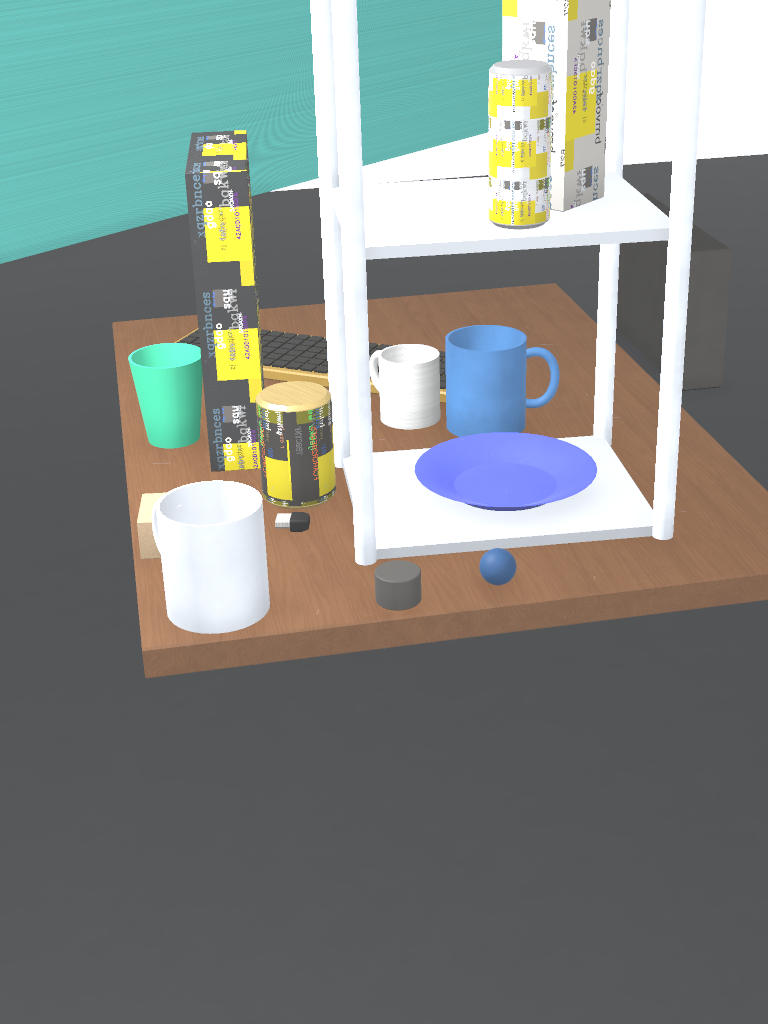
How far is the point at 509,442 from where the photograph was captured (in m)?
1.533

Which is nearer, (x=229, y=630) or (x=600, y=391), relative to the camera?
(x=229, y=630)

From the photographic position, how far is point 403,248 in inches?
48.88

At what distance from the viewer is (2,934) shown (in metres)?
2.069

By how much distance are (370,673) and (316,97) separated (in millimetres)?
1433

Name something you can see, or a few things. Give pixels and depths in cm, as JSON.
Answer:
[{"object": "mug", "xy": [212, 556], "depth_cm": 122.1}, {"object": "plate", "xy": [505, 470], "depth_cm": 150.0}]

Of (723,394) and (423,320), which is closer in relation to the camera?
(423,320)

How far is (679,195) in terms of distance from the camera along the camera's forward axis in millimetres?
1243

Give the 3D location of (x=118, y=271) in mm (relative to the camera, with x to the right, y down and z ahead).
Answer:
(-888, -804, 4960)

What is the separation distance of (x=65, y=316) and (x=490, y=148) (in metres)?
3.466

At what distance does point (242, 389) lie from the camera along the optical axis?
151.6 centimetres

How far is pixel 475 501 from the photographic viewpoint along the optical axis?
143.7cm

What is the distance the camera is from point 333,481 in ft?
4.848

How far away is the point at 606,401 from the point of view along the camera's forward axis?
1558 millimetres

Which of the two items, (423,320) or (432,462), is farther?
(423,320)

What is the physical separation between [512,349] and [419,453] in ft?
0.489

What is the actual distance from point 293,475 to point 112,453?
7.255 ft

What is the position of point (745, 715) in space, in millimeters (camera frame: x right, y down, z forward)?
(609, 343, 2499)
